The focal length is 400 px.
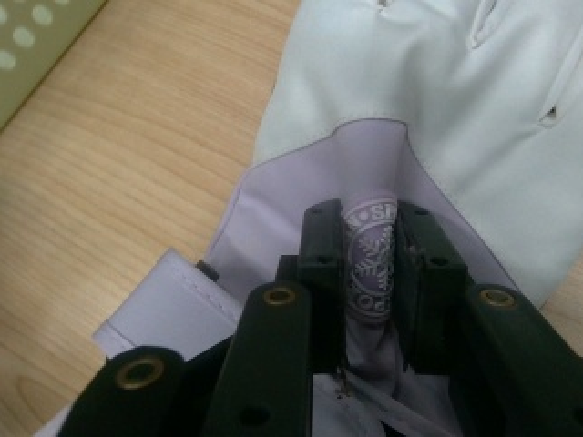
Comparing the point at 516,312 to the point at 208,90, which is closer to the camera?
the point at 516,312

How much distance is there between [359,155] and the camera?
102 millimetres

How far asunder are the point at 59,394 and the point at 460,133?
0.187 m

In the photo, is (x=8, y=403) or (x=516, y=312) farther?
(x=8, y=403)

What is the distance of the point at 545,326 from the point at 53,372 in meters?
0.189

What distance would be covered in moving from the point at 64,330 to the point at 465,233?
0.171m

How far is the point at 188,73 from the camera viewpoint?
0.209m

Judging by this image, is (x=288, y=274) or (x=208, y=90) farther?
(x=208, y=90)

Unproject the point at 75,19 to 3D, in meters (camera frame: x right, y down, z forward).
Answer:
(-0.120, -0.112, 0.231)

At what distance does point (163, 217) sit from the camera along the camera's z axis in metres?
0.187

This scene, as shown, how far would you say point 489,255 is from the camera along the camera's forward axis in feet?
0.387

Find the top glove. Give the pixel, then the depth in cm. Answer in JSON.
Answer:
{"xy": [487, 110], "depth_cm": 12.0}

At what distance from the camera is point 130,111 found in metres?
0.210

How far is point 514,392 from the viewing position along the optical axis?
4.9 cm

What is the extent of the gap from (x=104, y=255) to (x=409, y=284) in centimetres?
15.3

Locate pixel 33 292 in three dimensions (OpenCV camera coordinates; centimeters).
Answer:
(-11.7, 3.4, 19.0)

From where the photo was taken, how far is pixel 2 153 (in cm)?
22.1

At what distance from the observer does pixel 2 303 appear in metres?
0.192
